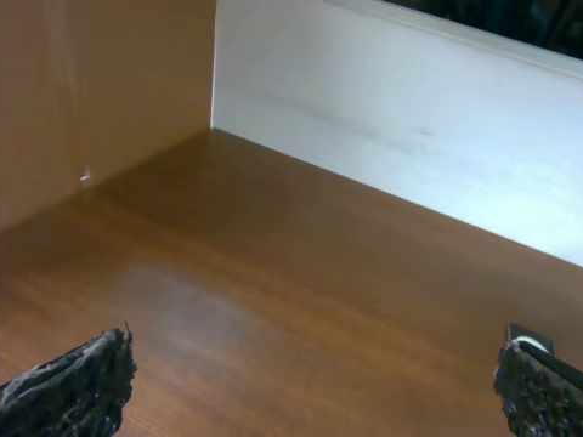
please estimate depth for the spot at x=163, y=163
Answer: 0.842 m
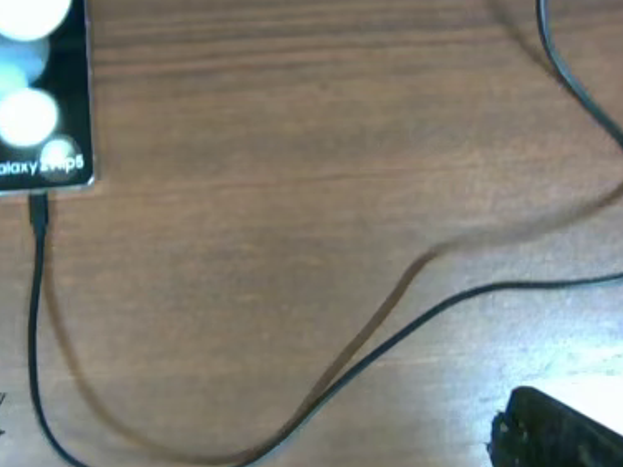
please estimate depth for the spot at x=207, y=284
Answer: 0.307 m
